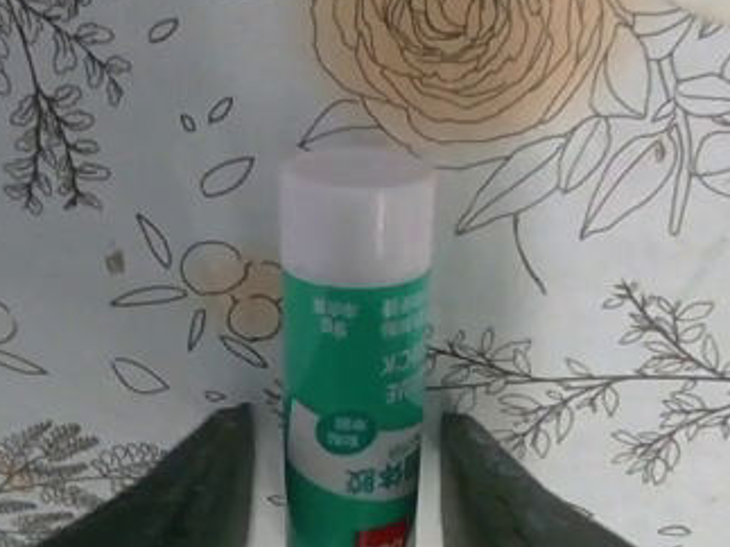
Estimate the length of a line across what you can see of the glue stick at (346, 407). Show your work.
Real size ≈ 1.9 cm
Opposite edges: (285, 407), (423, 407)
Apparent size = 423 − 285 = 138 px
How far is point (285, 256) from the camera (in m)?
0.125
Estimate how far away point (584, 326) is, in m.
0.142
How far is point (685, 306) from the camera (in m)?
0.140
